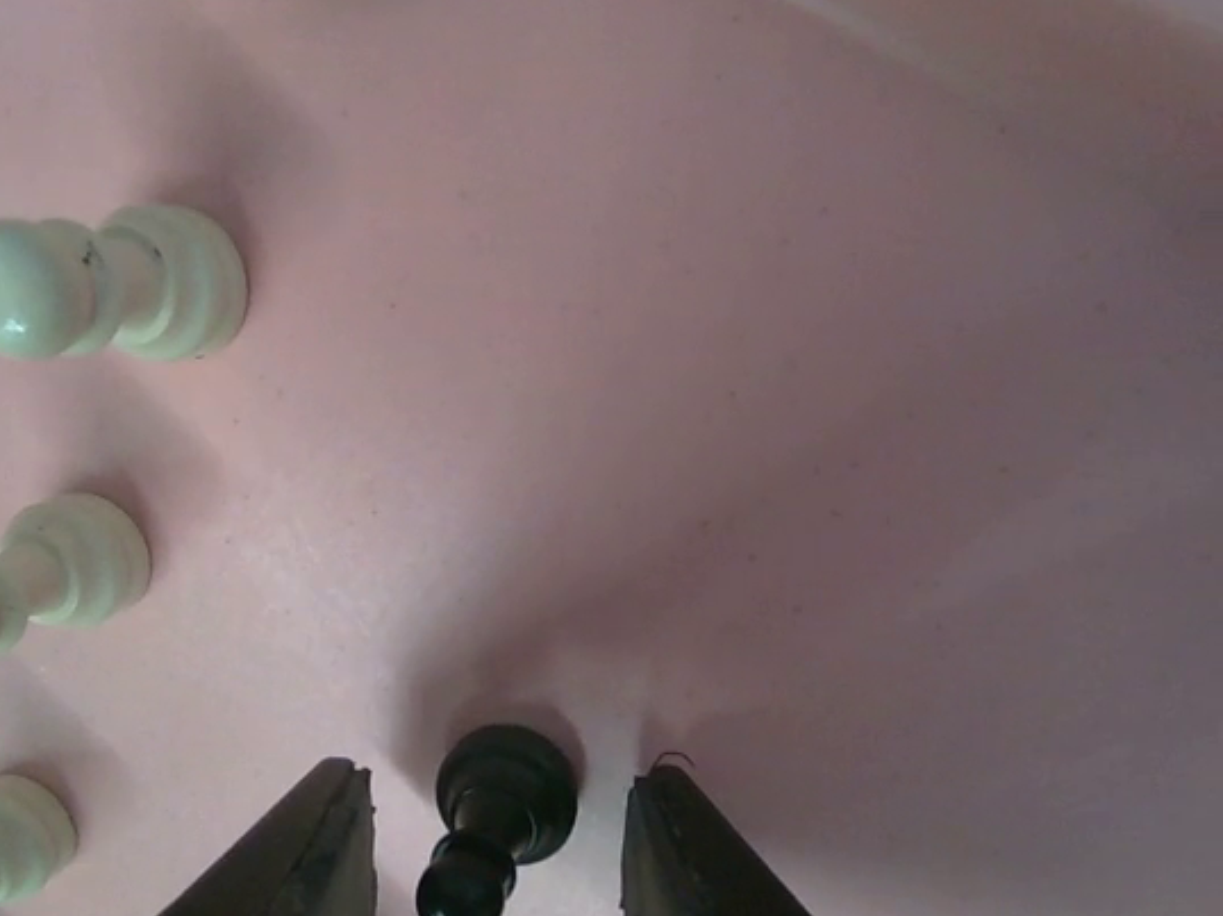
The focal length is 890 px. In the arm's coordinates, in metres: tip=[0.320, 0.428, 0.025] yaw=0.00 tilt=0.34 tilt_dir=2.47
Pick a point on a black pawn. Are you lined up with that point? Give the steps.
Black pawn: pixel (508, 783)
Spot straight below the gripper: (506, 811)
Gap right in the picture ≈ 0.001 m
Gap up in the picture ≈ 0.004 m
Picture right, in the arm's axes = (cos(yaw), sin(yaw)) = (cos(0.00), sin(0.00)) = (1.000, 0.000)
Picture up, in the arm's axes = (-sin(yaw), cos(yaw)) = (0.000, 1.000)
Move = gap right × picture right + gap up × picture up = 0.001 × (1.000, 0.000) + 0.004 × (0.000, 1.000) = (0.001, 0.004) m
New position = tip + move = (0.320, 0.428) + (0.001, 0.004) = (0.321, 0.432) m
Distance to move = √(0.001² + 0.004²) = 0.004 m
Lined up (within 0.02 m)? 0.004 < 0.02, so yes
